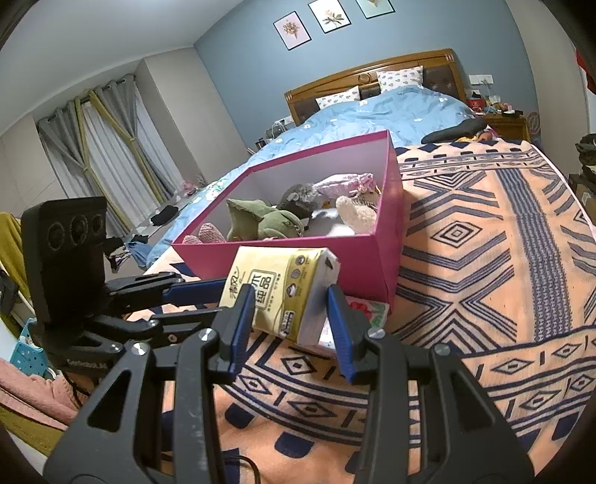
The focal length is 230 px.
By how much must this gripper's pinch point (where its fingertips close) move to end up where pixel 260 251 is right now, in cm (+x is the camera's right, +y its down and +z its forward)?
(-1.7, -2.6, 0.4)

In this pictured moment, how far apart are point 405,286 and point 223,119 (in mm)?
2982

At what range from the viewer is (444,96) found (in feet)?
3.557

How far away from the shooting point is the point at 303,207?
33.3 centimetres

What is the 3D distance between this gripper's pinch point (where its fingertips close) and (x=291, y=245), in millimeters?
56

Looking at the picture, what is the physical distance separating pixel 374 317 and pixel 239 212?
0.766 ft

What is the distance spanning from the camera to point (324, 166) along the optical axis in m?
0.370

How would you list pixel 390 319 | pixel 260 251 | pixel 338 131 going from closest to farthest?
pixel 260 251
pixel 390 319
pixel 338 131

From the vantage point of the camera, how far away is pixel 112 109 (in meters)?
1.693

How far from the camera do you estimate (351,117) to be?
1.338m

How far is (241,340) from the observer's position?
0.258ft

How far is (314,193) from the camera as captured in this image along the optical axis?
327 millimetres

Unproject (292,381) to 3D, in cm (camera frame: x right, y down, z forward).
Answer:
(0.4, 13.7, 17.9)

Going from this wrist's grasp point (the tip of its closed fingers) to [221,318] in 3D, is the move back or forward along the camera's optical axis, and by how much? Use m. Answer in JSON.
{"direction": "back", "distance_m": 0.041}

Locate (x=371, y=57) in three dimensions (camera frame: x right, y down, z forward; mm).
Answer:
(750, -1586, 1505)

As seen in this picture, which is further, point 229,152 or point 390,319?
point 229,152

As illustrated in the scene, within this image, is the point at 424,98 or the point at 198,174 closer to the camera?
the point at 424,98

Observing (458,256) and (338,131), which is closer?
(458,256)

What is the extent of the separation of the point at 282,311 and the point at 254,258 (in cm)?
3.8

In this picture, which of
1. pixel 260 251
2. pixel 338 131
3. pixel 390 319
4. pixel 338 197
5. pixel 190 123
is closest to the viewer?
pixel 260 251

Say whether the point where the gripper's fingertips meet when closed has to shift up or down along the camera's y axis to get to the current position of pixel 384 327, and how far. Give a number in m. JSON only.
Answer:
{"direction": "down", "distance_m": 0.050}

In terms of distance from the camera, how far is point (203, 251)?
0.840 ft

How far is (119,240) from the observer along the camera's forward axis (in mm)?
1765

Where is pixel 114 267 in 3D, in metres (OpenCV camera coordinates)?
(-1.557, 0.306, 1.601)

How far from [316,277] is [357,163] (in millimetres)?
280

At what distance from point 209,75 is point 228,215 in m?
2.990

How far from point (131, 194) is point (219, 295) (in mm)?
2579
